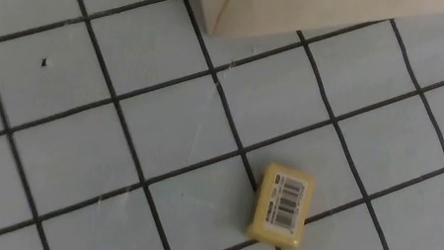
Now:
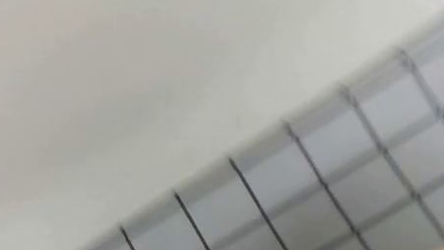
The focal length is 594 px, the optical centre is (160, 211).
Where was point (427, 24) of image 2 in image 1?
out of view
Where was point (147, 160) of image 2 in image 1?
out of view
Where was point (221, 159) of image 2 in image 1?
out of view
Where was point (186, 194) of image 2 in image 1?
out of view
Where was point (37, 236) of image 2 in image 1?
out of view
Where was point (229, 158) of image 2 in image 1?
out of view
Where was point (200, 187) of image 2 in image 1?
out of view
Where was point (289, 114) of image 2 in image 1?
out of view
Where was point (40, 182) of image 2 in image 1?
out of view
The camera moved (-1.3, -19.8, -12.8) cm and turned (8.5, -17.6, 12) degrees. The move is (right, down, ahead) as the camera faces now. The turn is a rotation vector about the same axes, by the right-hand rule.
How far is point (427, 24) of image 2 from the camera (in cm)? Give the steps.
In image 1: out of view, so can't triangulate
Depth by eye: about 47.0 cm
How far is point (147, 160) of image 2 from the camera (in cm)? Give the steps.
In image 1: out of view, so can't triangulate
Depth by eye: about 41.0 cm
